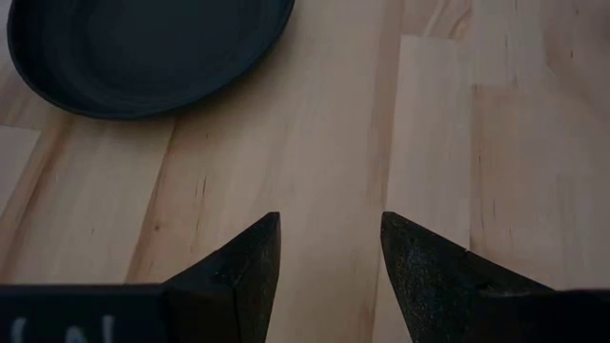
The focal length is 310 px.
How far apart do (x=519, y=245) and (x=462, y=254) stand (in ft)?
0.405

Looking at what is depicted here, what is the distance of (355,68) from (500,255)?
0.142 metres

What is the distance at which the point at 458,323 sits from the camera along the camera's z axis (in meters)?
0.062

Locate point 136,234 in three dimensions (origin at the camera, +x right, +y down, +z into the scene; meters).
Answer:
(-0.099, 0.035, 0.179)

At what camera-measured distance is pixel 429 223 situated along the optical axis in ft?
0.563

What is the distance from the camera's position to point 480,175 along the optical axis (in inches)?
7.03

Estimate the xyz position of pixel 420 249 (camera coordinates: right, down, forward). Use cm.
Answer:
(2.8, 1.9, 7.6)

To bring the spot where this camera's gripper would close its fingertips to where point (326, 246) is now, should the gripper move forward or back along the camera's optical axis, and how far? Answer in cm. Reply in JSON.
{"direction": "forward", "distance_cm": 6.1}

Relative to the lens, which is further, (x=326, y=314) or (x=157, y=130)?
(x=157, y=130)

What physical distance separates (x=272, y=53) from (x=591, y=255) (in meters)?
0.222

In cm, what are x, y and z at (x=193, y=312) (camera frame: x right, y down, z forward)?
(-1.5, 1.8, 4.1)

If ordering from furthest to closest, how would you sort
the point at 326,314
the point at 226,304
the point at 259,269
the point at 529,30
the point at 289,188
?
1. the point at 529,30
2. the point at 289,188
3. the point at 326,314
4. the point at 259,269
5. the point at 226,304

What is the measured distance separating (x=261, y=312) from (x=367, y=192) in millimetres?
114

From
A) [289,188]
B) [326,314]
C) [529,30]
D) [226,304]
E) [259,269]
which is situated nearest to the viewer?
[226,304]

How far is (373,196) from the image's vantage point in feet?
0.585

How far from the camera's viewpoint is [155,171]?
19.1cm

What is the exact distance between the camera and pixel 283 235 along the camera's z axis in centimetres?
17.4

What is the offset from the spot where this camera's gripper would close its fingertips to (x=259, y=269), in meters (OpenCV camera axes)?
(-0.022, 0.004, -0.034)

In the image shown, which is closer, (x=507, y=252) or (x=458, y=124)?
(x=507, y=252)

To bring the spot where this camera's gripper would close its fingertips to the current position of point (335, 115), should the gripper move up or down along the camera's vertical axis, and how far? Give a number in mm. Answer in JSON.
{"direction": "up", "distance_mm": 56}

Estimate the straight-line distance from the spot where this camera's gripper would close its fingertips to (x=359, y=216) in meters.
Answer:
0.069

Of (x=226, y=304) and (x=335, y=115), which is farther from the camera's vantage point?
(x=335, y=115)

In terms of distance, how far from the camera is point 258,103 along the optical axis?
0.664 ft

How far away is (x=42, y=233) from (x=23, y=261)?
17mm

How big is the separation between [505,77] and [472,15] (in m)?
0.053

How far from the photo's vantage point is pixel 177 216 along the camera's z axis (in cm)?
18.1

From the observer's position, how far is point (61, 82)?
7.84 inches
